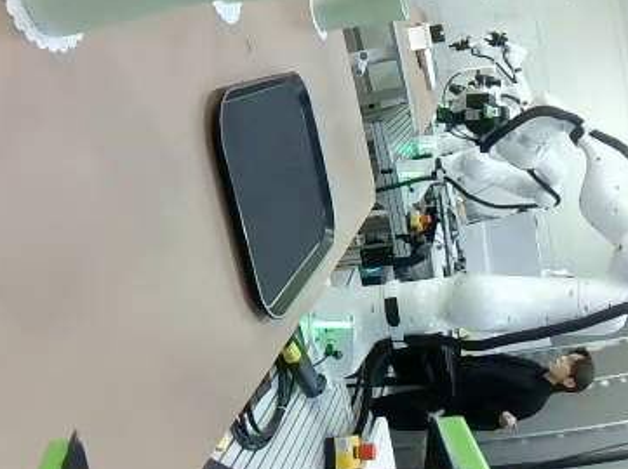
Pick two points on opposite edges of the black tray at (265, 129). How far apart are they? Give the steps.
Actual size ≈ 26.3 cm
Opposite edges: (253, 82), (300, 291)
Size in pixels = √((300 - 253)² + (291 - 82)²) = 214 px
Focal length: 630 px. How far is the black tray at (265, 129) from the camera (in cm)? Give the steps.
Depth = focal length × actual size / size in pixels = 630 × 26.3 / 214 = 77.4 cm
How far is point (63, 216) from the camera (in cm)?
40.5
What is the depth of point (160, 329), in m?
0.501
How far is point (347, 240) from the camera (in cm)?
106.5
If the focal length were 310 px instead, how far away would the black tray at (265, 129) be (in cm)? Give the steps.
Depth = focal length × actual size / size in pixels = 310 × 26.3 / 214 = 38.1 cm
